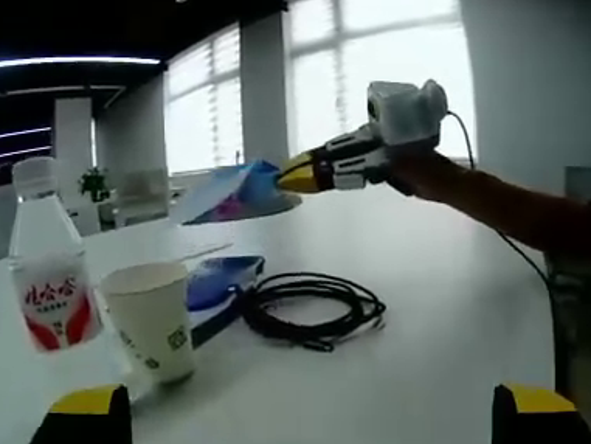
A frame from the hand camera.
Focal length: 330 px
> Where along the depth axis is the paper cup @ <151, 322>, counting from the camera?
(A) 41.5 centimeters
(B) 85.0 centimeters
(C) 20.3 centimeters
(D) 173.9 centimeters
(C)
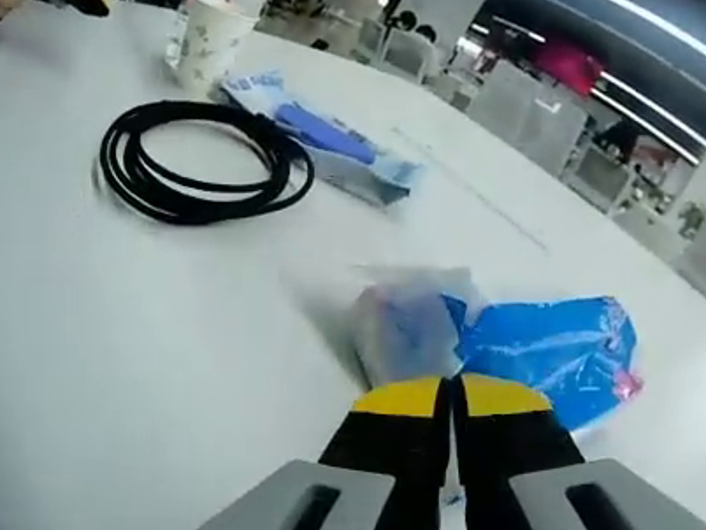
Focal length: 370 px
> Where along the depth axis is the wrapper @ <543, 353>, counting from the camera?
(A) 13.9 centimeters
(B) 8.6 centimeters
(A)
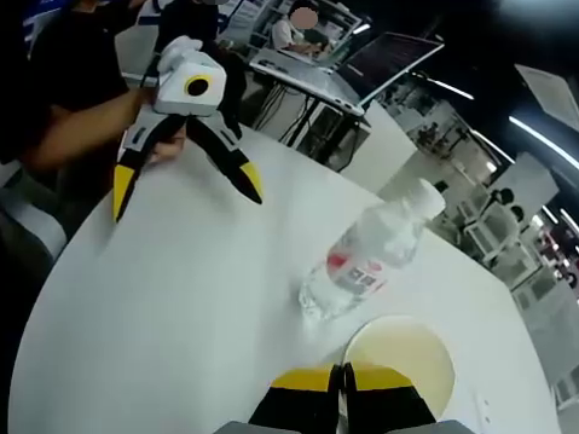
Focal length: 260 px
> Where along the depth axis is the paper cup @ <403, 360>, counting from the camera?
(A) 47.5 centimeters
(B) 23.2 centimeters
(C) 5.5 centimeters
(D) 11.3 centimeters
(D)
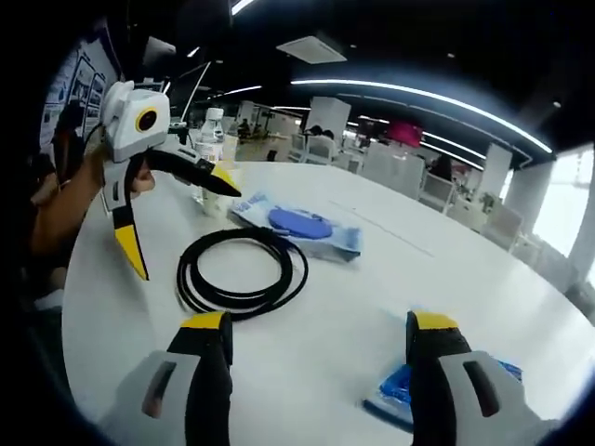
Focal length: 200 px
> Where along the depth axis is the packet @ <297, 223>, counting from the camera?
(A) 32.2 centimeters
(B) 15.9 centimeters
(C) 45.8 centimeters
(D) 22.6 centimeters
(A)
